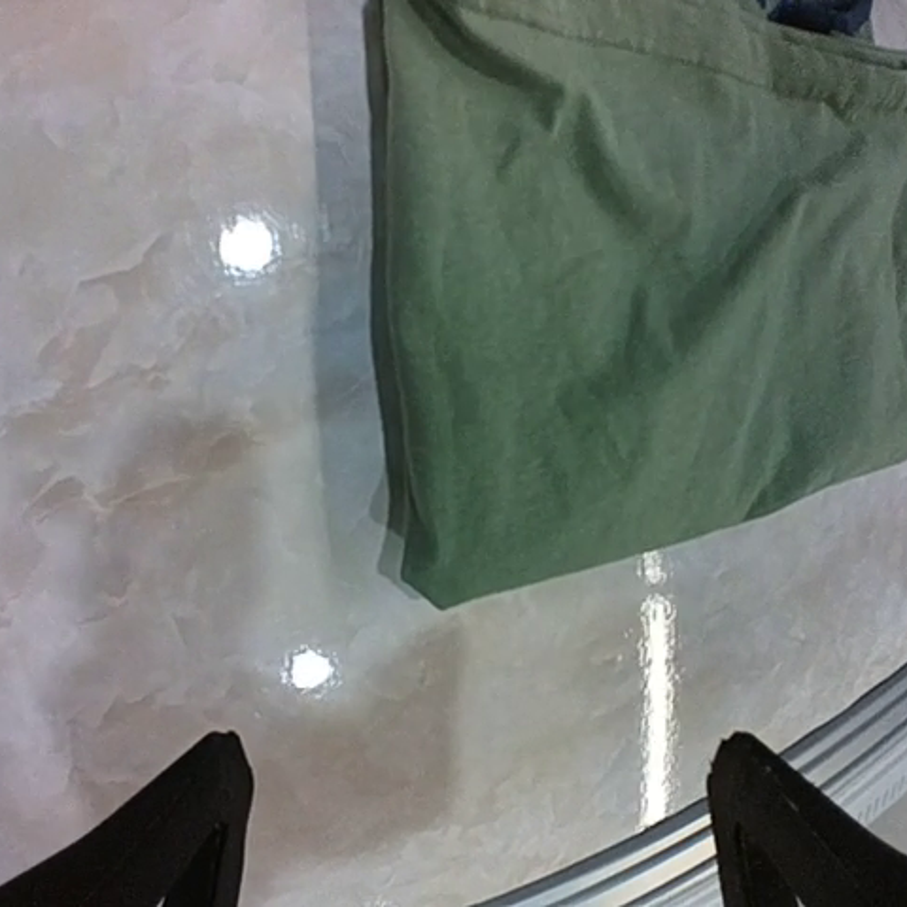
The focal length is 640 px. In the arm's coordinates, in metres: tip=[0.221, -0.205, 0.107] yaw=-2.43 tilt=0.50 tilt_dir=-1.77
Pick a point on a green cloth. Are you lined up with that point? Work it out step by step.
Green cloth: at (664, 293)
Spot straight below the gripper: (341, 575)
Offset right in the image ≈ 0.101 m
Offset up in the image ≈ 0.086 m
Image right, in the arm's axes = (cos(yaw), sin(yaw)) = (cos(-2.43), sin(-2.43)) = (-0.757, -0.653)
Image up, in the arm's axes = (-sin(yaw), cos(yaw)) = (0.653, -0.757)
Move = offset right · image right + offset up · image up = 0.101 · (-0.757, -0.653) + 0.086 · (0.653, -0.757) = (-0.020, -0.131) m
Goal = tip + move = (0.221, -0.205) + (-0.020, -0.131) = (0.201, -0.336) m
Length of the move = √((-0.020)² + (-0.131)²) = 0.133 m
Lined up (within 0.02 m)? 0.133 ≥ 0.02, so no
